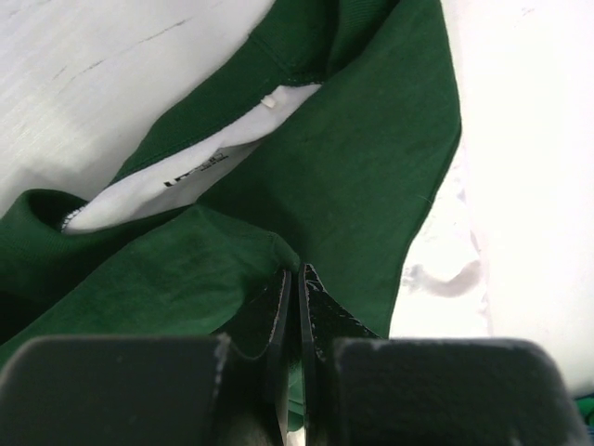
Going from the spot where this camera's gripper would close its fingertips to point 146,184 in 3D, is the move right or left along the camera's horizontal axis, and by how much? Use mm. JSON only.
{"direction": "left", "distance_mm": 65}

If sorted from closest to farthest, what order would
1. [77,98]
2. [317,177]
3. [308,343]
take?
[308,343] → [77,98] → [317,177]

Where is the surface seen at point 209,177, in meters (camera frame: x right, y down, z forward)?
(-0.045, -0.026, 0.180)

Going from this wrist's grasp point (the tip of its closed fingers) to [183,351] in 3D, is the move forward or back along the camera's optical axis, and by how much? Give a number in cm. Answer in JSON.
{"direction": "back", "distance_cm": 11.7}

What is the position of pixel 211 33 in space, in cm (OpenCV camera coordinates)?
(-4.0, -8.7, 16.2)

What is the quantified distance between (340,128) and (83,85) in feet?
0.39

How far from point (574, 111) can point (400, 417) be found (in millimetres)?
300

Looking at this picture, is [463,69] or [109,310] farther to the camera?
[463,69]

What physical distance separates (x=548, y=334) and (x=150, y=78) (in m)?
0.46

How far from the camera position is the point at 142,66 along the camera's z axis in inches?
6.29

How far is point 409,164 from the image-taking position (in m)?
0.21

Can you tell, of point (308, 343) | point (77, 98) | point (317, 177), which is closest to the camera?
point (308, 343)

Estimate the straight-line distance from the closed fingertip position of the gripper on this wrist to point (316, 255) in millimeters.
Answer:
70

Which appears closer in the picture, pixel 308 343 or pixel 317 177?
pixel 308 343

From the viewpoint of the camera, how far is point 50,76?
0.15m

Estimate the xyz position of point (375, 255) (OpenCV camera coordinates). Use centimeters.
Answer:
(4.9, 1.7, 23.7)

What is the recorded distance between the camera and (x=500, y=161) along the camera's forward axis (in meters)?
0.25

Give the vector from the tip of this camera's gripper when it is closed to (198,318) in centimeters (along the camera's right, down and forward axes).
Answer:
(-4.7, 2.6, 2.6)

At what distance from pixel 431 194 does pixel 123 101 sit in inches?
6.95

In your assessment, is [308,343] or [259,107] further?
[259,107]

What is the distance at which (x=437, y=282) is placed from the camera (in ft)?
0.91

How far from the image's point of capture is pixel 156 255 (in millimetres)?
171

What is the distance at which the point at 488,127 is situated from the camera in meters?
0.23

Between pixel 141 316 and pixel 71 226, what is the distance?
0.05m

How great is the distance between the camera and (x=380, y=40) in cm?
16.4

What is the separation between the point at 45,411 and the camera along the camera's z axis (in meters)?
0.03

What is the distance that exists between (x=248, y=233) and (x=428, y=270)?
159mm
